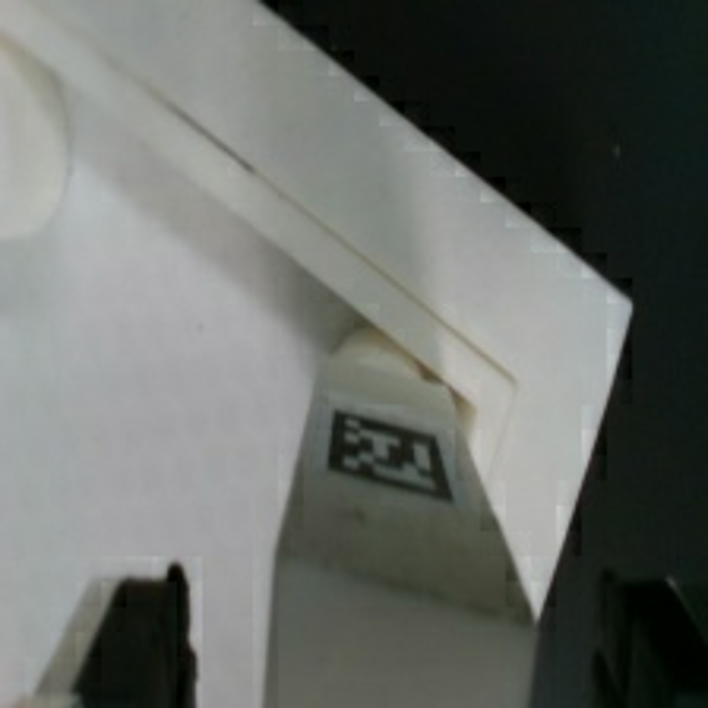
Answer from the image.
- how far away is the leg at (399, 523) from the camera in this shot
[A] 36 millimeters
[B] 63 millimeters
- B
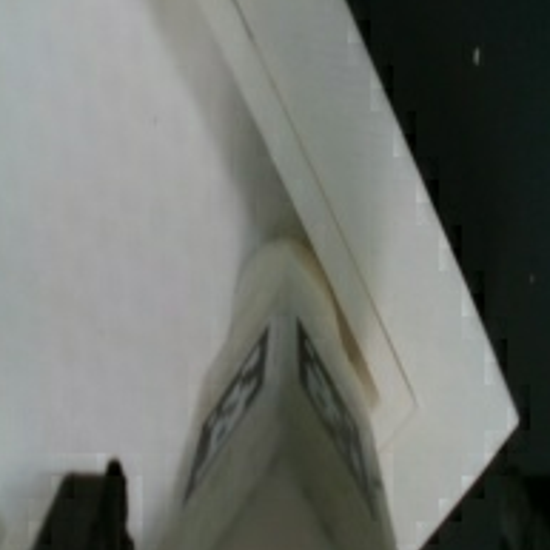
- how far away is pixel (522, 331) from the camera in this shot
[A] 76 millimeters
[B] 271 millimeters
[C] 144 millimeters
- C
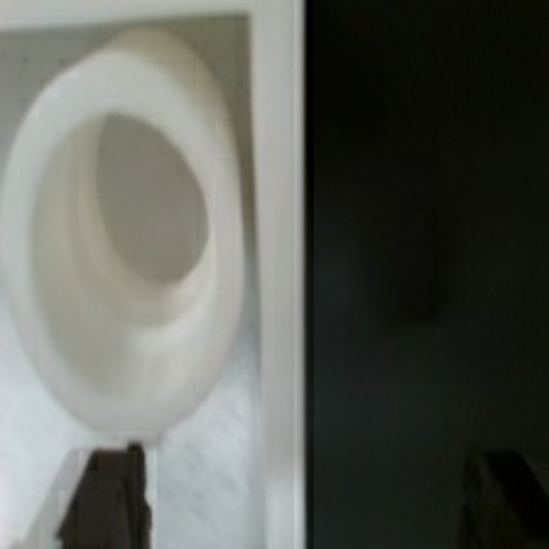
- how far away is the dark table at (417, 246) from the camera in this shot
[A] 63 millimeters
[B] 92 millimeters
- B
